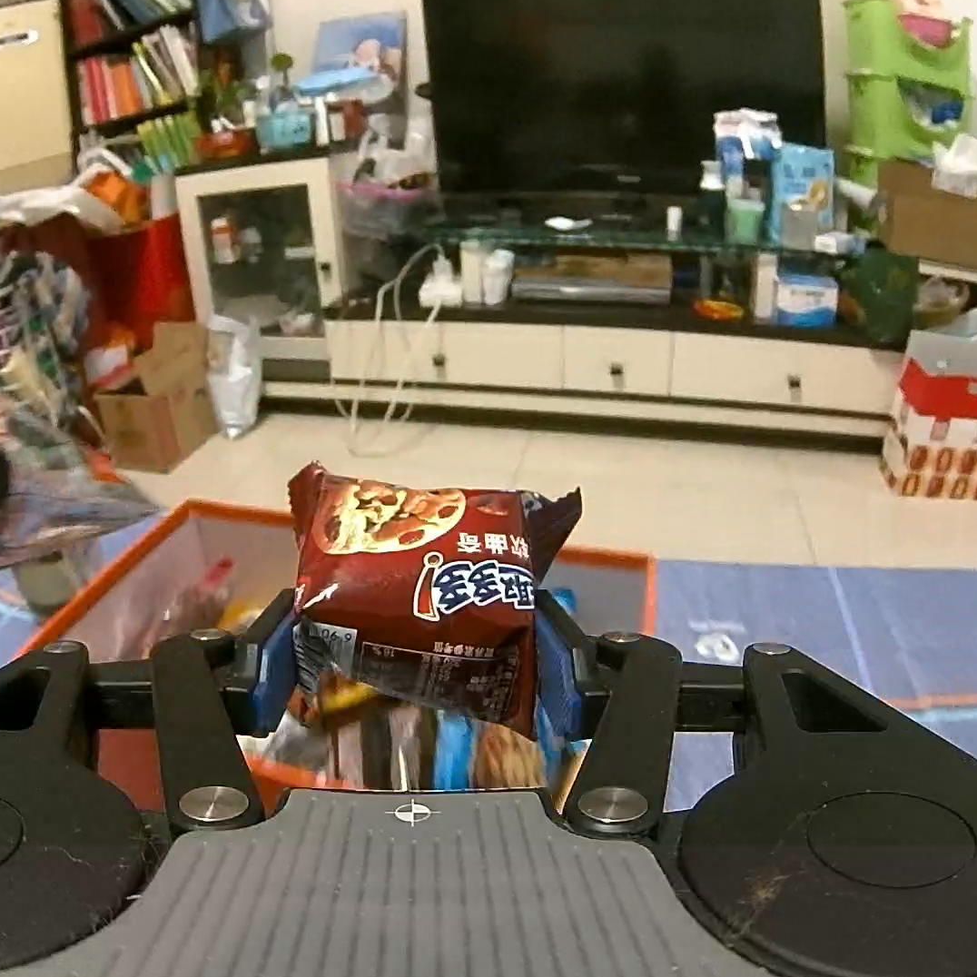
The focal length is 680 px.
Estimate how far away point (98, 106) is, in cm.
194.8
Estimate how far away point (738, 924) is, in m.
0.04
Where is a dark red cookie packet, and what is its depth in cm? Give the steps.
Location: (414, 586)
Edge pixels: (298, 560), (533, 610)
Size in pixels = sqrt((533 - 298)^2 + (610 - 560)^2) = 240 px
Actual size: about 4.7 cm
Distance from the camera = focal length * actual size / size in pixels = 680 * 4.7 / 240 = 13.3 cm
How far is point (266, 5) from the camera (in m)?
1.84
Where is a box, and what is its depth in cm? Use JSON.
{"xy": [963, 409], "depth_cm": 106.8}
